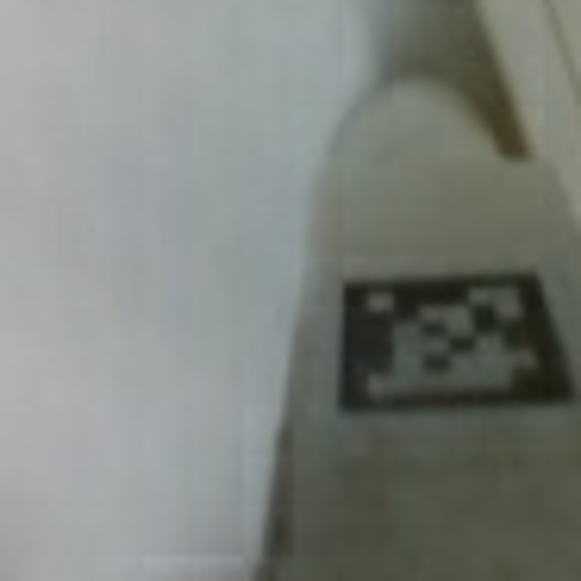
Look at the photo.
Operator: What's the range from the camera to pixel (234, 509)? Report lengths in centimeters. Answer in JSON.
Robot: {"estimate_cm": 15.9}
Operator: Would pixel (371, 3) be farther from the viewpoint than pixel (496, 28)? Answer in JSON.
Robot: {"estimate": true}
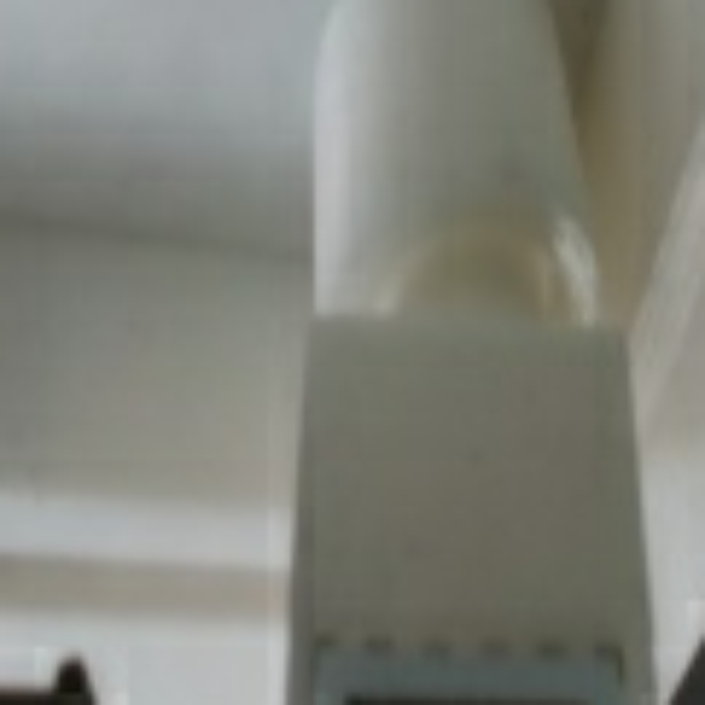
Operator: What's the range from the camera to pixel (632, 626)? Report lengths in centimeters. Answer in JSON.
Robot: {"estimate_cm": 6.8}
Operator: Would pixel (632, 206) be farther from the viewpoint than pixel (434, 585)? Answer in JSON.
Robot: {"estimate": true}
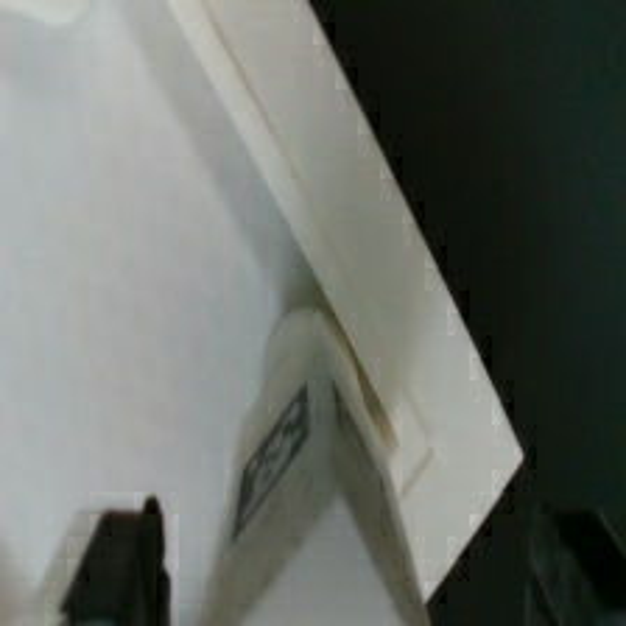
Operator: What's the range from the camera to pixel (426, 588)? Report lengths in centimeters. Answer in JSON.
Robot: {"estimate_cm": 13.7}
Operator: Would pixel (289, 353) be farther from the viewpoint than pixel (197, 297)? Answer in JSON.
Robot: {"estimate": false}
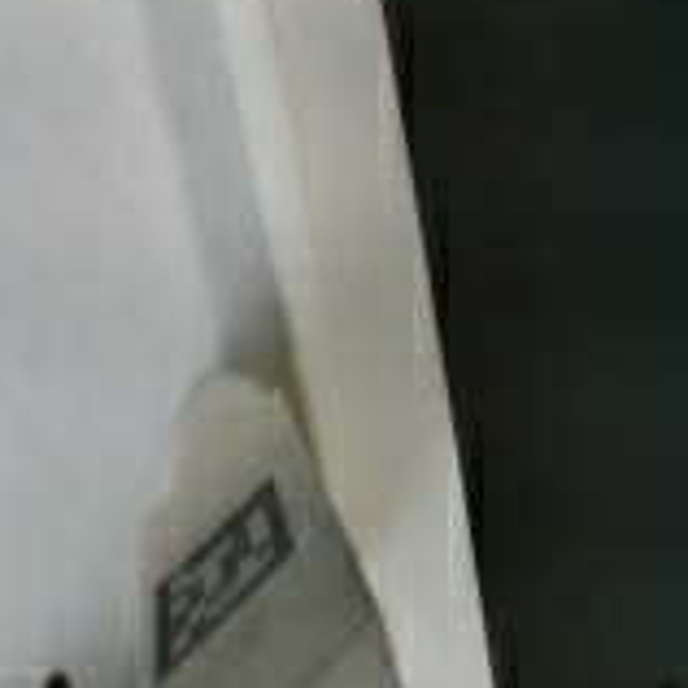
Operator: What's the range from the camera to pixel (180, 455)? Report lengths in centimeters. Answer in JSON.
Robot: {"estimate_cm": 14.7}
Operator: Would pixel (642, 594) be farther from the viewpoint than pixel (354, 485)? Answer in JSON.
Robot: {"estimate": true}
